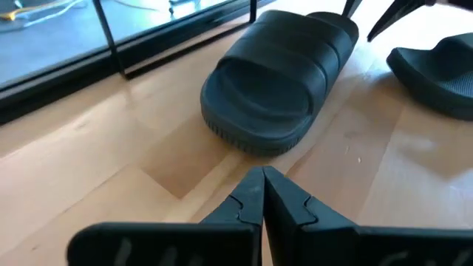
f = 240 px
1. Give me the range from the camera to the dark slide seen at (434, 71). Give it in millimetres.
246
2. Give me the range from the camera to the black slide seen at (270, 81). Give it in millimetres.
182
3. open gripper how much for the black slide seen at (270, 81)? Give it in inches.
3
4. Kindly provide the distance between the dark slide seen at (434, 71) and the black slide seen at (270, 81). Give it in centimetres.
19
